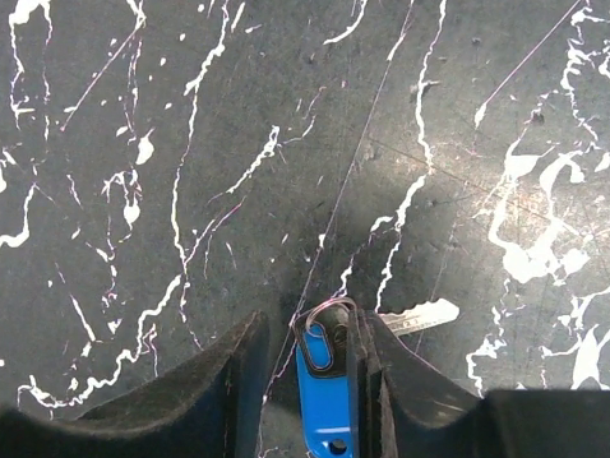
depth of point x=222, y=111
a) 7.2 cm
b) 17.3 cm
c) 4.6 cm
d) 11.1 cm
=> b)
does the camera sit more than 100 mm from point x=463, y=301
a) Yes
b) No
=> a)
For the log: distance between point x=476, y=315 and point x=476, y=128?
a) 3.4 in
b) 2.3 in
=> b)
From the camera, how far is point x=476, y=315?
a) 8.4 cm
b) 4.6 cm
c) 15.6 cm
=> c)
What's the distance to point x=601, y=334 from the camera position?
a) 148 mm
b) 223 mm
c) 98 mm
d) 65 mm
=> a)
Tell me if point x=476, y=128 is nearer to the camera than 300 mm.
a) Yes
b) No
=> a)
